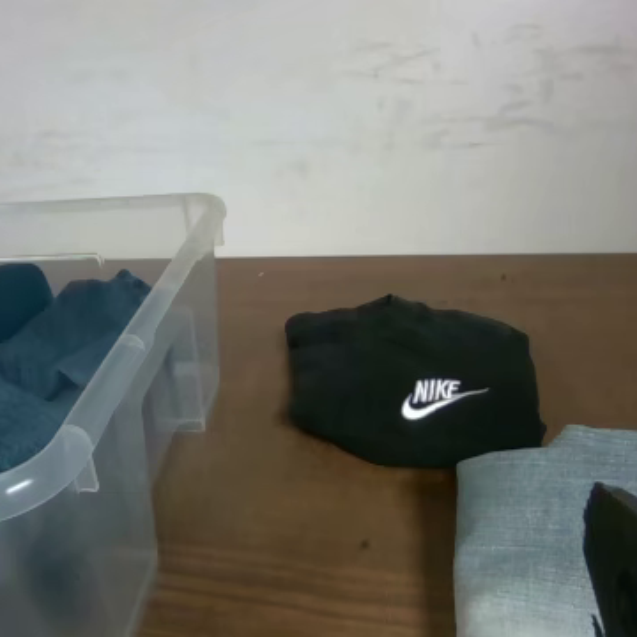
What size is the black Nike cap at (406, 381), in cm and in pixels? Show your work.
Actual span ≈ 15.4 cm
Endpoints: (293, 386), (535, 376)
Span in pixels = √((535 − 293)² + (386 − 376)²) = 242 px
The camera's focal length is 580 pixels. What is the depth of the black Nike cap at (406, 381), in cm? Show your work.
Distance from the camera = focal length × actual span ÷ span in pixels = 580 × 15.4 ÷ 242 = 36.9 cm
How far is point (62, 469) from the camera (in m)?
0.172
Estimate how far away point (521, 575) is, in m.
0.228
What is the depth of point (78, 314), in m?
0.320
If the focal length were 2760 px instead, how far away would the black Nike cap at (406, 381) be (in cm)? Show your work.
Distance from the camera = focal length × actual span ÷ span in pixels = 2760 × 15.4 ÷ 242 = 175.6 cm
